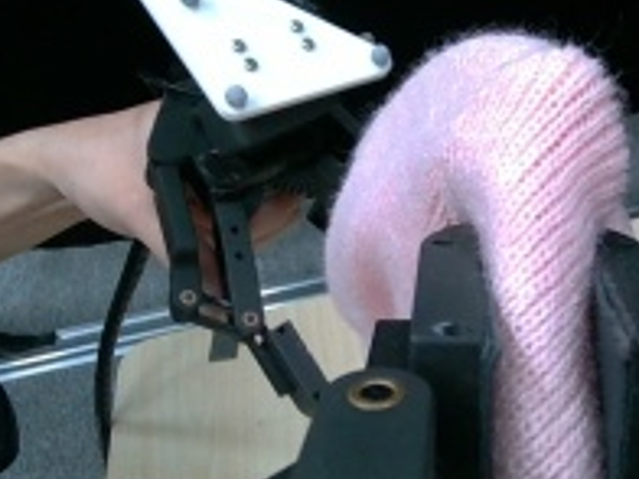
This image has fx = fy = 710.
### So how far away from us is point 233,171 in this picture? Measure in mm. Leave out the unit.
270

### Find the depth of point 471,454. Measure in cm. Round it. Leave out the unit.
8

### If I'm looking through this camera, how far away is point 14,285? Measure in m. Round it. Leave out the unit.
1.64

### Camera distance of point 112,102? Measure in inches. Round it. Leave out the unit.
42

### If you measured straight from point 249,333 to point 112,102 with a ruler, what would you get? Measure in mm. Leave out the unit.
886

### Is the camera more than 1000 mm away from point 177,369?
No.

